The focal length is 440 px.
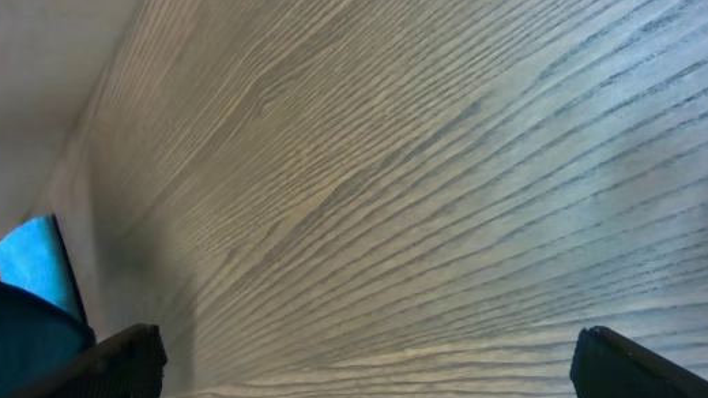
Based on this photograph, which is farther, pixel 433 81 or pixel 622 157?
pixel 433 81

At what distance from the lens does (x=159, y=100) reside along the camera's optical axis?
0.44 m

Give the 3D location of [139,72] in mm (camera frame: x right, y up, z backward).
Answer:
(-219, 129, -454)

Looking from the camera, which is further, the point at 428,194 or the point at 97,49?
the point at 97,49

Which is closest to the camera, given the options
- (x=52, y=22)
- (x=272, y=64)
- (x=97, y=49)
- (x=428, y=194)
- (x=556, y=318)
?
(x=556, y=318)

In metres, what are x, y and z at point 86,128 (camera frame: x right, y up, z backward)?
(-0.342, 0.090, -0.572)

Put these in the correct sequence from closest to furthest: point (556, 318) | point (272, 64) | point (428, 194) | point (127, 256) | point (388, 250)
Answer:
point (556, 318) → point (428, 194) → point (388, 250) → point (272, 64) → point (127, 256)

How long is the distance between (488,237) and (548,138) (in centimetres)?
6.3

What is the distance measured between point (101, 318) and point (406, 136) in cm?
63.1

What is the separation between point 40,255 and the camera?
2.327ft

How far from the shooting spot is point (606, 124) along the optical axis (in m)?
0.19

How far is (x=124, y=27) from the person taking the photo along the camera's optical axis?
455 millimetres

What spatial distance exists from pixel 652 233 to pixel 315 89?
0.21 m

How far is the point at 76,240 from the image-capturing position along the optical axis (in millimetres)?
682

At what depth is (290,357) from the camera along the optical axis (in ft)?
1.26

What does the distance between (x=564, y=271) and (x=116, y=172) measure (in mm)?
512

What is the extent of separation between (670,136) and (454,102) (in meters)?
0.10

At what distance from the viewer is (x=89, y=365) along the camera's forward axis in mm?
74

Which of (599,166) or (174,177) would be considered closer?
(599,166)

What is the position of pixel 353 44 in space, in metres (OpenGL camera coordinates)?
(0.000, 0.096, -0.273)

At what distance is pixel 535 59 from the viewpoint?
0.673 feet

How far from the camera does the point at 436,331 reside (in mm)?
278

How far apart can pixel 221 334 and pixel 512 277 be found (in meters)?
0.32
